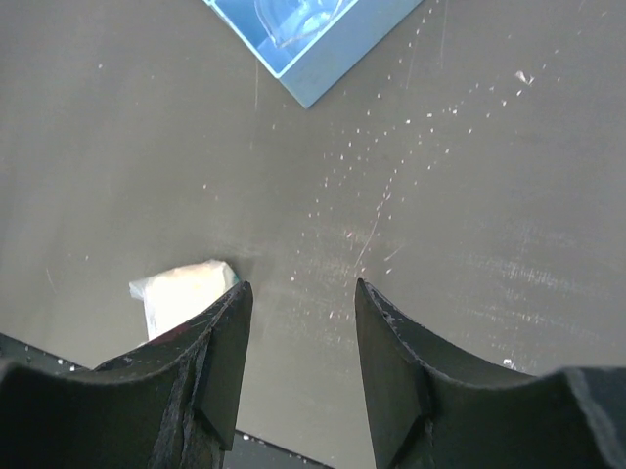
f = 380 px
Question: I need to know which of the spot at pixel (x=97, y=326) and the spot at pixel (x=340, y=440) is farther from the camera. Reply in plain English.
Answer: Probably the spot at pixel (x=97, y=326).

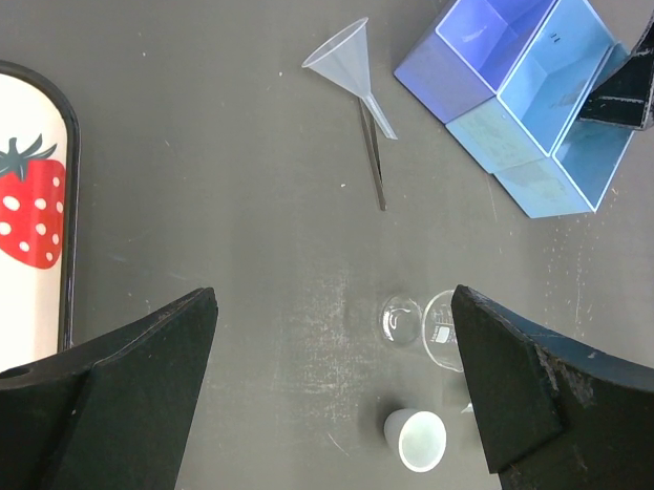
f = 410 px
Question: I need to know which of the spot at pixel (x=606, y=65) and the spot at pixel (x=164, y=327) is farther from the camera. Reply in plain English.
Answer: Probably the spot at pixel (x=606, y=65).

